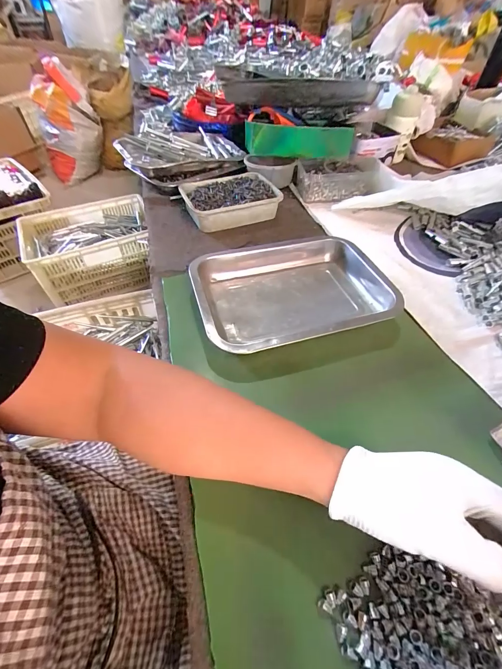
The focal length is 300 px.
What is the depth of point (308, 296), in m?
0.39
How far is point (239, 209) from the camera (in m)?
0.56
